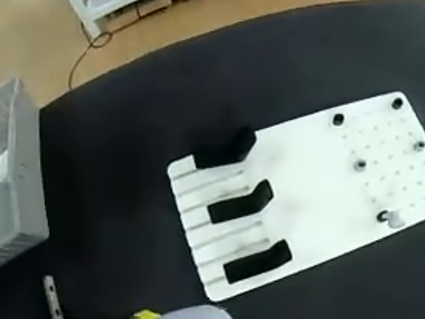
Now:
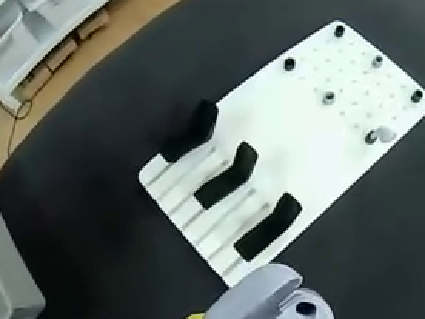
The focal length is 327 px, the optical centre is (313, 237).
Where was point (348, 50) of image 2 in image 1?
[398, 125]
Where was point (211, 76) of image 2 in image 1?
[268, 98]
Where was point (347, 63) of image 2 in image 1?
[391, 138]
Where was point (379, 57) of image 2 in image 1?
[423, 142]
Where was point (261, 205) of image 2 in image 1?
[261, 238]
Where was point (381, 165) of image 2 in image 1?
[381, 244]
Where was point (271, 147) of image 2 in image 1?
[291, 191]
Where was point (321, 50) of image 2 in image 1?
[372, 115]
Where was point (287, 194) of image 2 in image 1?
[284, 241]
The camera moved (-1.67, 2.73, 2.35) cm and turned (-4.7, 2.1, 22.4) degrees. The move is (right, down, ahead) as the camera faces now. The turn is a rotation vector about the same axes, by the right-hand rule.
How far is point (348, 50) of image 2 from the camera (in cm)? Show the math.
In image 1: (398, 125)
Lens distortion: too large to triangulate
Estimated depth ≈ 32.9 cm
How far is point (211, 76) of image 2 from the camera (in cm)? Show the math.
In image 1: (268, 98)
Lens distortion: too large to triangulate
Estimated depth ≈ 31.8 cm
